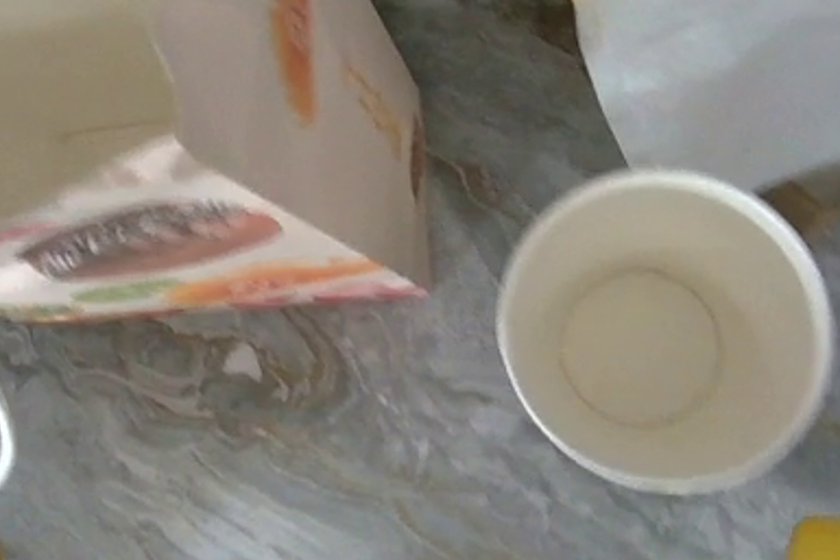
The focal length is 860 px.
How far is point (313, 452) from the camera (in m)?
0.429
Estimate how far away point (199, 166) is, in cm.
18.1
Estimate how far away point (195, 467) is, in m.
0.441
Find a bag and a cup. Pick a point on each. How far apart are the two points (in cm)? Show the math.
Bag: pixel (31, 22), depth ~ 34.5 cm
Cup: pixel (668, 327), depth ~ 33.2 cm
Gap in the image plane ~ 28.3 cm
Depth gap = 34.5 - 33.2 = 1.3 cm
Straight-line distance = sqrt(gap in the image plane**2 + depth gap**2) = sqrt(28.3**2 + 1.3**2) = 28.3 cm
